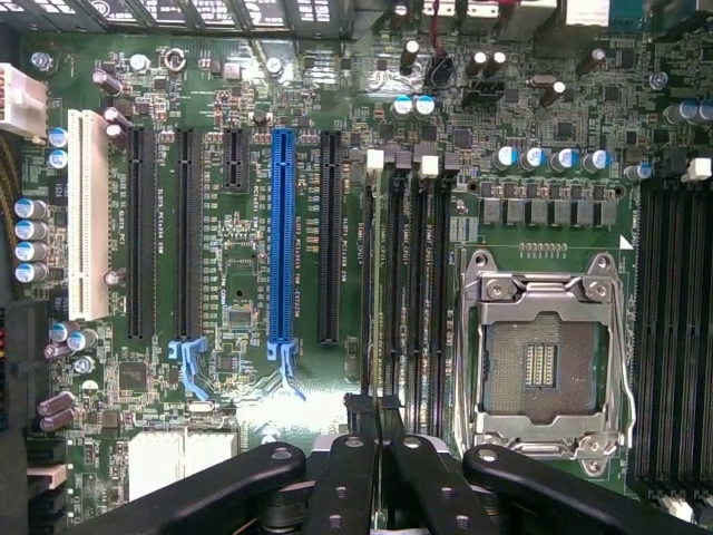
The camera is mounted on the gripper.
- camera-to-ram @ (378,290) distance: 19.3 cm
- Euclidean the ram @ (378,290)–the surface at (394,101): 8.1 cm
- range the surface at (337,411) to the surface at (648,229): 16.3 cm
